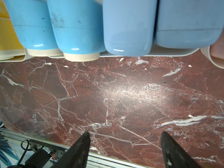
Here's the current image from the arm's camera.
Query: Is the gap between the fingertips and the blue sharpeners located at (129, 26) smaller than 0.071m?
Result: No.
